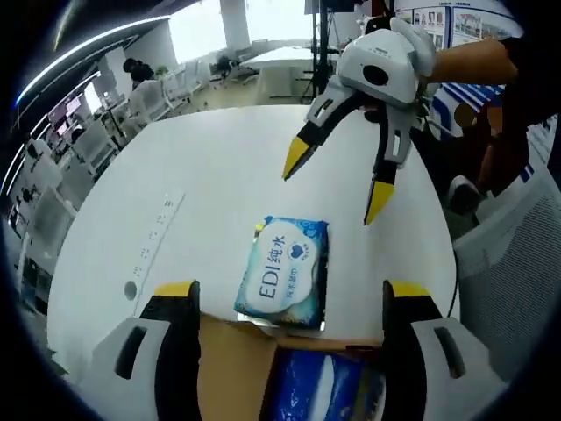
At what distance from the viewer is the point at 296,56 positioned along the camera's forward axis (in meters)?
1.582

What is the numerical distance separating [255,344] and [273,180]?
11.75 inches

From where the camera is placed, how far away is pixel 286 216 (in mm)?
320

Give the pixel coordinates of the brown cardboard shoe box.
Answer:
[232, 360]

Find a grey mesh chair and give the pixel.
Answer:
(517, 263)

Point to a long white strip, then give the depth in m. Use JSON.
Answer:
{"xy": [158, 228], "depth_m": 0.316}

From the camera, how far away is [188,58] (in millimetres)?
3154

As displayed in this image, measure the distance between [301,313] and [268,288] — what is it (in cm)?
4.4

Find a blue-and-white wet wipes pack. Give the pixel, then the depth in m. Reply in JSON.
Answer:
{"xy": [285, 272], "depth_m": 0.194}

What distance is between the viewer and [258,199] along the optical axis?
13.61 inches

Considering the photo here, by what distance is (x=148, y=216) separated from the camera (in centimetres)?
33.6

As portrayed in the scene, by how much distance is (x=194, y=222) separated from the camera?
32.1cm

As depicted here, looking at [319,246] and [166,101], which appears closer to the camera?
[319,246]

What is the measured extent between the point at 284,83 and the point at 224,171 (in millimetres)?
2432

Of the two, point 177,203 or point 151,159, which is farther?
point 151,159

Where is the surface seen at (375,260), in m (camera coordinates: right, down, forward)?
(0.135, 0.087, 0.259)

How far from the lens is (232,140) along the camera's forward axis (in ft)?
1.577

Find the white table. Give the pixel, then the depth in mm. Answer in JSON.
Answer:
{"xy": [219, 174], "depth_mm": 396}

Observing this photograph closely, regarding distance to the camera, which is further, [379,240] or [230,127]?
[230,127]

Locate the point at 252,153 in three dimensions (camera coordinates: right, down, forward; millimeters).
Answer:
(-88, -124, 436)

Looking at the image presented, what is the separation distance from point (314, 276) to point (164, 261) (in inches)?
10.52

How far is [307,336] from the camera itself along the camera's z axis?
199 mm
